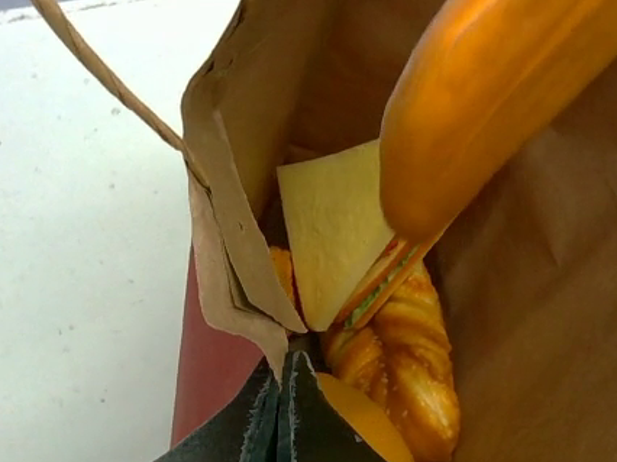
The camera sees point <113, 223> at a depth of 0.448 m.
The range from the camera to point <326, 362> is 0.359 m.
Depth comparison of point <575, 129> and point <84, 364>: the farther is point <84, 364>.
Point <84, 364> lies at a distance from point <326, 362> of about 0.166 m.
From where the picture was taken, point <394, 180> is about 0.190 m away.
